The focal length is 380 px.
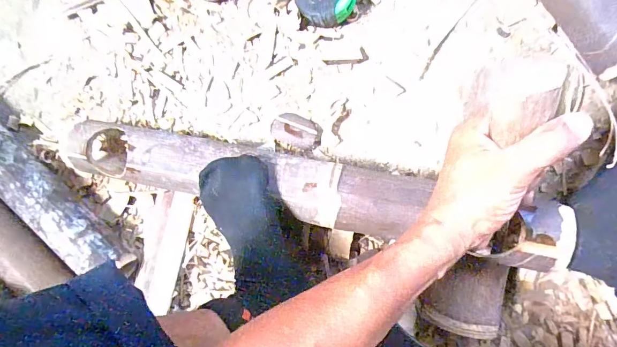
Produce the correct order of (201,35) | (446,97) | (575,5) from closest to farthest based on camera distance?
(575,5) < (446,97) < (201,35)

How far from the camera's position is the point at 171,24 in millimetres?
524

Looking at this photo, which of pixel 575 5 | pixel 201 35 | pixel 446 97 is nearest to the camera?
pixel 575 5

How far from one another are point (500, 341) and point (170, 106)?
1.697 feet

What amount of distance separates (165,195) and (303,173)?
0.22 meters

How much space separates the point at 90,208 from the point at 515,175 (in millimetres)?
520

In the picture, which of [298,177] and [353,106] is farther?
[353,106]

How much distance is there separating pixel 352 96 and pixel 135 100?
0.994ft

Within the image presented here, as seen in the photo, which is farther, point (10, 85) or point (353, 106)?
point (10, 85)

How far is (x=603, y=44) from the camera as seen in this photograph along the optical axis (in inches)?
15.24

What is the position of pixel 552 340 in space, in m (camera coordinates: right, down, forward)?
(0.286, 0.196, 0.450)

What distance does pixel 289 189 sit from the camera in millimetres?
420

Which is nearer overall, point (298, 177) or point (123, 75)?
point (298, 177)

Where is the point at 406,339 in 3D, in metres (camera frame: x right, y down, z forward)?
(0.122, 0.208, 0.480)

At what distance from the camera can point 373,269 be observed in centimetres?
28.0

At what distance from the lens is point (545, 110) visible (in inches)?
9.80

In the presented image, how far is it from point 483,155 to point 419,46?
0.24m

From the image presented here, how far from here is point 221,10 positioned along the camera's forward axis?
0.51 metres

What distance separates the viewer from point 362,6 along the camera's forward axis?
18.95 inches

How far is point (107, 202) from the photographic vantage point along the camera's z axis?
545 millimetres

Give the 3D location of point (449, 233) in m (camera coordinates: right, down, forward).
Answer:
(0.105, 0.045, 0.287)

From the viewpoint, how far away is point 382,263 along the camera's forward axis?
0.930 feet
